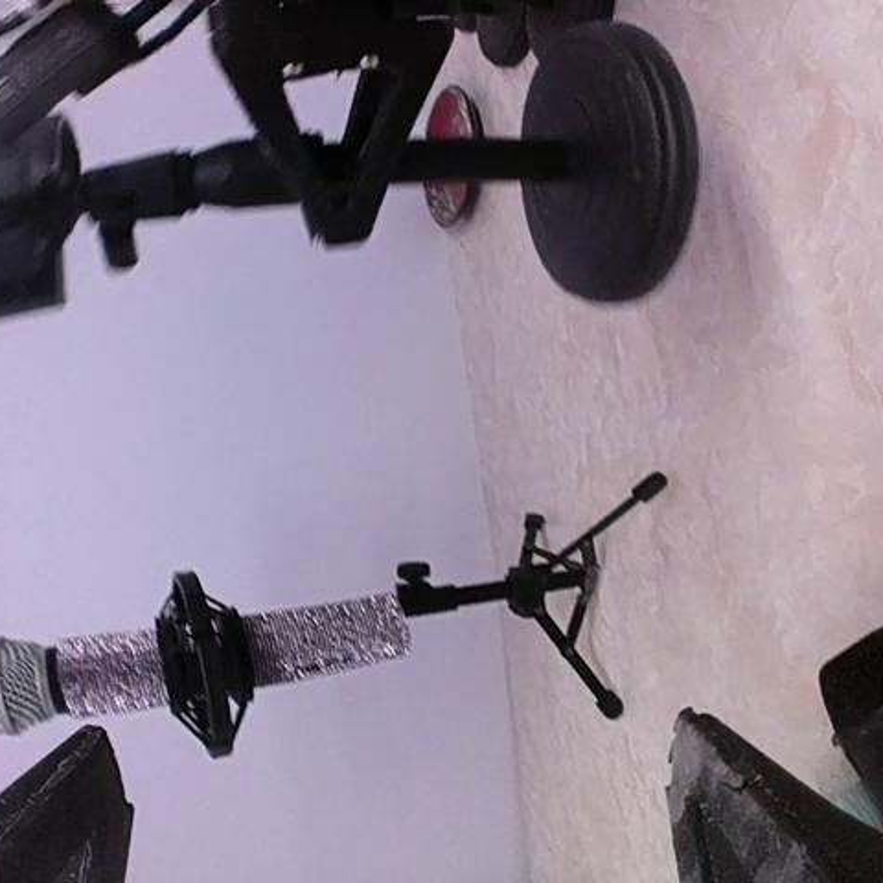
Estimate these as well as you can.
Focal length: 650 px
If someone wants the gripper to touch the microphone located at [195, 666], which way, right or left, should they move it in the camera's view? Left.
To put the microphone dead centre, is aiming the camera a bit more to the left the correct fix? Yes.
